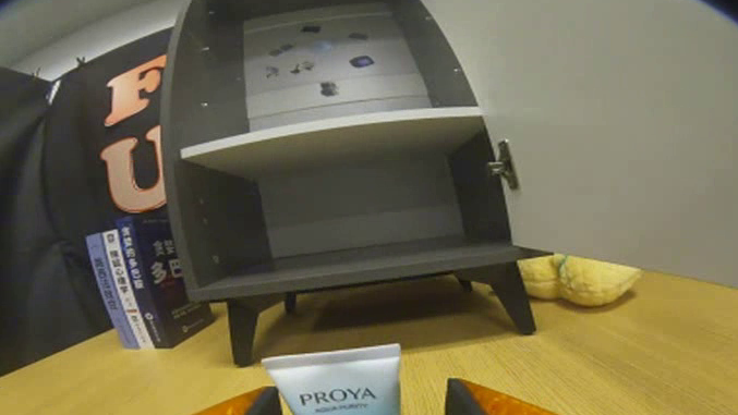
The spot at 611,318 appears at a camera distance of 0.36 m.
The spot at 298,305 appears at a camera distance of 0.66 m.
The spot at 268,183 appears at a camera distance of 0.68 m.
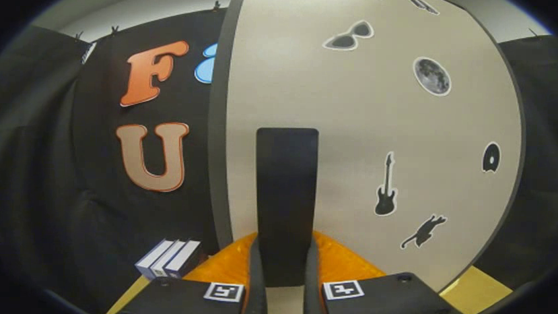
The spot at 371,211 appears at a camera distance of 0.17 m.
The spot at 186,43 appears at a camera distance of 0.78 m.
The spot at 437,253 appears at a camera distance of 0.19 m.
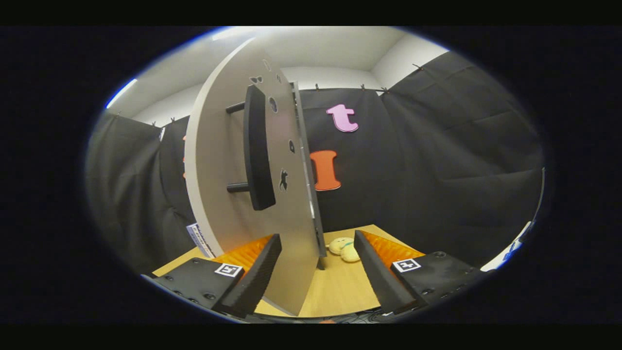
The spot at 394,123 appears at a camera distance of 1.09 m.
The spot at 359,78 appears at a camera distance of 1.70 m.
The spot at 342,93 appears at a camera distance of 1.09 m.
